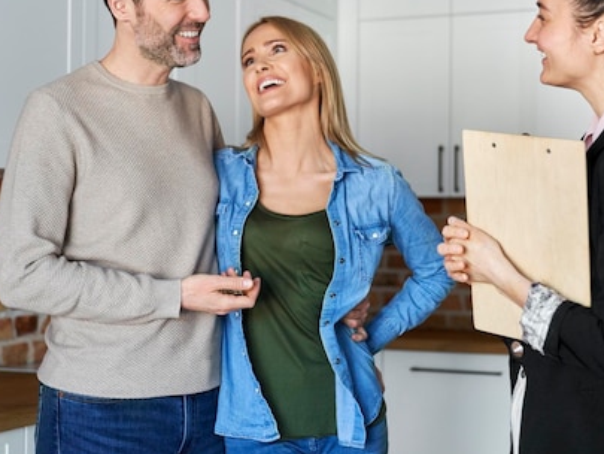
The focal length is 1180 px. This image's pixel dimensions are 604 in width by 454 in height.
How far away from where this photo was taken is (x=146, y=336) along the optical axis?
1.96 m

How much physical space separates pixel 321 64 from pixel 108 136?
1.66 ft

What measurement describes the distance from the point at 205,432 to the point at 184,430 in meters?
0.07

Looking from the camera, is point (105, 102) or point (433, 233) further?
point (433, 233)

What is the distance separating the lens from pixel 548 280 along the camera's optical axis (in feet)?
5.34

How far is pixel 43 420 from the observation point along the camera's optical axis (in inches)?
78.0

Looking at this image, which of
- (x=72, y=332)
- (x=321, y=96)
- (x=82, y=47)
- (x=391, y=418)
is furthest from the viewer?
(x=391, y=418)

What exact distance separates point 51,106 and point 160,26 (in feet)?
0.82

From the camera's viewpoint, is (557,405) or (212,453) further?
(212,453)

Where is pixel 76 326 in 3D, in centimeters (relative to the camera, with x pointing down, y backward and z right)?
(17, -197, -38)

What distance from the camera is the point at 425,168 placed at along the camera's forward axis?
15.1 ft

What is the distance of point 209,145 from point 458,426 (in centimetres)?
238

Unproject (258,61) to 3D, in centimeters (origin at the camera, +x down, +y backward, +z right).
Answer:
(-32, -228, -8)

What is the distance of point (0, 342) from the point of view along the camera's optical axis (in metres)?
3.40

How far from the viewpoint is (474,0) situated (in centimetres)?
456

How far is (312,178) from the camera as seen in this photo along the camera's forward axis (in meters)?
2.28

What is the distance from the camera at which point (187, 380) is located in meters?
2.00

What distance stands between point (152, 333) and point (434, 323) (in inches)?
122

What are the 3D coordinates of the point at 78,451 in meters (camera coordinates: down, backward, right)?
(0.37, -1.93, -0.37)

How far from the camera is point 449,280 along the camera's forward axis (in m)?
2.41

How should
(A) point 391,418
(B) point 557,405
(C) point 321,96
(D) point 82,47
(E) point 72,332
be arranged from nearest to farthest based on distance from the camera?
1. (B) point 557,405
2. (E) point 72,332
3. (C) point 321,96
4. (D) point 82,47
5. (A) point 391,418

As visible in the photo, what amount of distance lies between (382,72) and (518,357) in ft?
10.1
